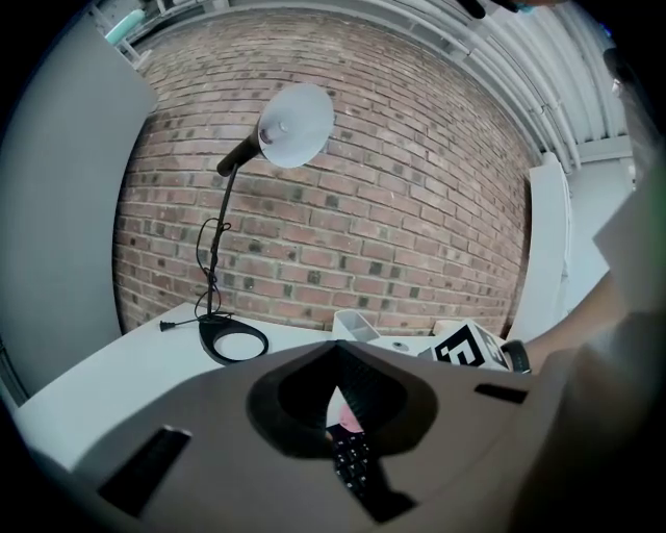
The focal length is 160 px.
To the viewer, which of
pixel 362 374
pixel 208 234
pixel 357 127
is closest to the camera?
pixel 362 374

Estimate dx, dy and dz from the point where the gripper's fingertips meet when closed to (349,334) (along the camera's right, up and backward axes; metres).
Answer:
(0.031, -0.125, -0.260)

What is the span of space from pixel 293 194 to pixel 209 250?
31.1 cm

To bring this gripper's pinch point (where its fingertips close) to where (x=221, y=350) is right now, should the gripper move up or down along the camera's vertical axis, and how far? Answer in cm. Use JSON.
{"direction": "down", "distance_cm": 13.8}

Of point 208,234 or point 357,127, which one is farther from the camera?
point 357,127

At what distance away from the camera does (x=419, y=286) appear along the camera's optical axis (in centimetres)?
54.1

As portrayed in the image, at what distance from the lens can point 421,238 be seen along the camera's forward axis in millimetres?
517

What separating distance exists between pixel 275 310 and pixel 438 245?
629mm

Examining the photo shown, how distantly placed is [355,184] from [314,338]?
1.580ft

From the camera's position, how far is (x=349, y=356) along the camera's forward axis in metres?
0.086

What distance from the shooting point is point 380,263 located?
1.649 feet

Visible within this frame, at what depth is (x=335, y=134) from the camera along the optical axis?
422 millimetres

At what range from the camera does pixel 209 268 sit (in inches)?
16.24

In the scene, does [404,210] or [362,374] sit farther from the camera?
[404,210]

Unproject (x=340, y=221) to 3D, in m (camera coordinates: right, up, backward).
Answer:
(0.022, 0.129, -0.463)

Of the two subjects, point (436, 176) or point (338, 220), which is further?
point (436, 176)

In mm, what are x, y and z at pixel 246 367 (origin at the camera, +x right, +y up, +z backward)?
(-42, -50, -61)

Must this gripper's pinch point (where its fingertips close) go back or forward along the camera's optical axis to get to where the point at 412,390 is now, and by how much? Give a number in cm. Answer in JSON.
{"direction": "back", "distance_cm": 6.3}

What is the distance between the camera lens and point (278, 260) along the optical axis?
44.8cm

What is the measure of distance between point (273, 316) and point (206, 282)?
0.242m

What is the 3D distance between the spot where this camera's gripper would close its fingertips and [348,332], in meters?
0.292

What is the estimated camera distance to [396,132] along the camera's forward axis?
1.477ft

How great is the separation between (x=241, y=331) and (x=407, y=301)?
54.6 cm

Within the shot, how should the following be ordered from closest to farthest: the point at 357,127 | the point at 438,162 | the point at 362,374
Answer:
the point at 362,374 < the point at 357,127 < the point at 438,162

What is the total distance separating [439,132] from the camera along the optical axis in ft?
1.558

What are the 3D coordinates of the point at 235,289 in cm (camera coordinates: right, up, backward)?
(-30.3, -8.1, -43.5)

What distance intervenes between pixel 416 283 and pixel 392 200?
12.22 inches
